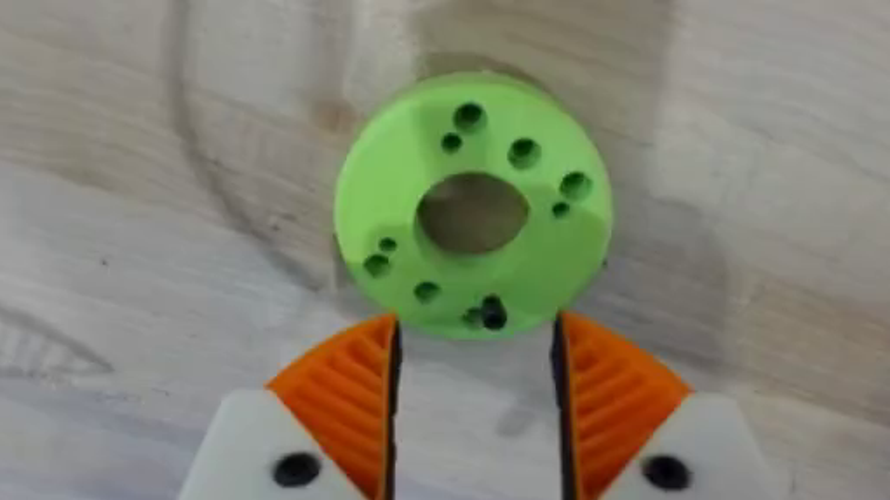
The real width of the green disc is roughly 8.7 centimetres.
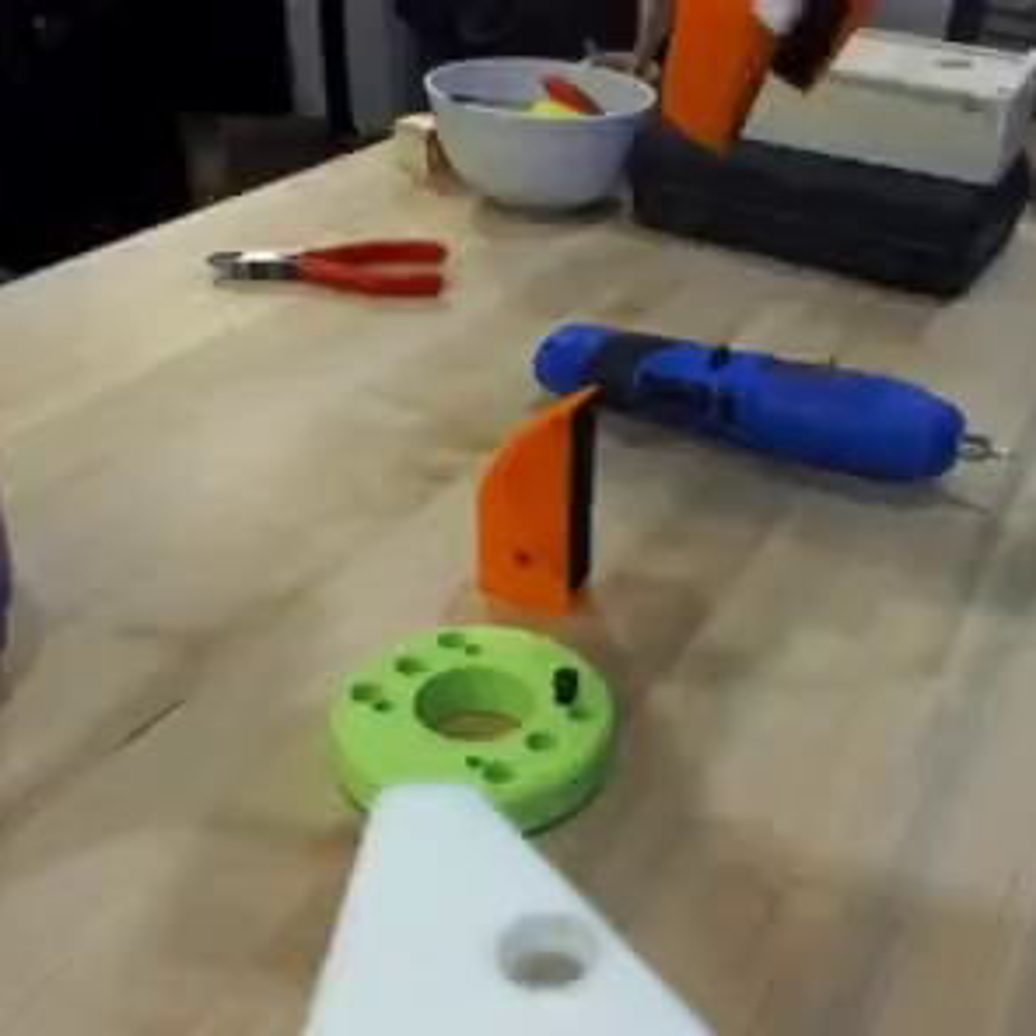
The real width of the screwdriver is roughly 4.5 centimetres.
